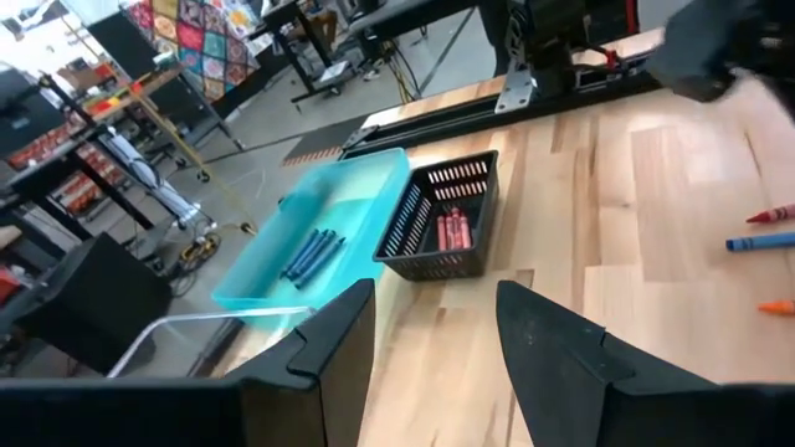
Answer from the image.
Which direction, right or left, would a camera pan that heads toward the longer blue crayon at (772, 241)?
[1] right
[2] left
=> 1
If the longer blue crayon at (772, 241) and the red crayon at (440, 221) were packed into a tray keeping their left-to-right order from the photo, which end would the longer blue crayon at (772, 241) go in, right or left?
[1] left
[2] right
=> 2
